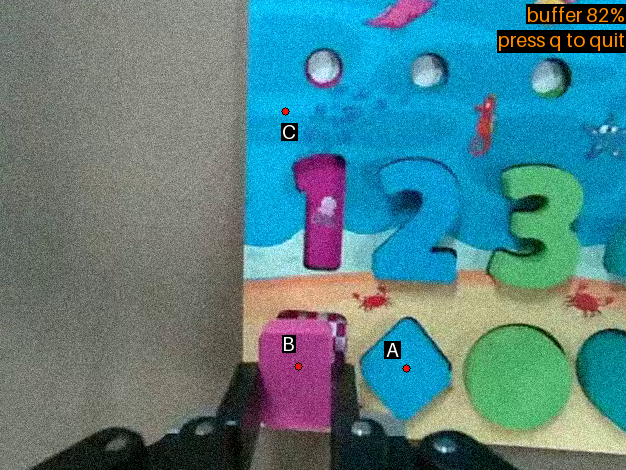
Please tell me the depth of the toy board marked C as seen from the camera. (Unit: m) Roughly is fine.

0.16

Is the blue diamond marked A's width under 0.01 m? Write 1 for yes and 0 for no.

0

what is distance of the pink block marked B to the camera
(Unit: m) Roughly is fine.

0.15

